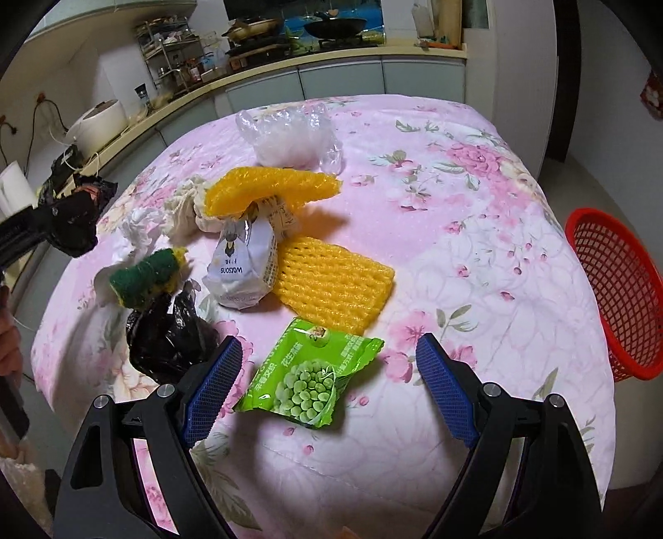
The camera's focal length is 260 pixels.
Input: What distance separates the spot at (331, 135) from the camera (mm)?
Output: The spot at (331, 135) sits about 235 millimetres away.
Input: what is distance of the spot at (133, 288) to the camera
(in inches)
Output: Estimated at 5.5 inches.
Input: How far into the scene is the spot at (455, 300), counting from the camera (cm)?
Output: The spot at (455, 300) sits about 12.9 centimetres away.
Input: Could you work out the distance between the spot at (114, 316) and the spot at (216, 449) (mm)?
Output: Approximately 164 millimetres.
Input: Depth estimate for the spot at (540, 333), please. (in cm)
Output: 10.2 centimetres from the camera.
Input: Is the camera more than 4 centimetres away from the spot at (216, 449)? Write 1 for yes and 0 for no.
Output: 1
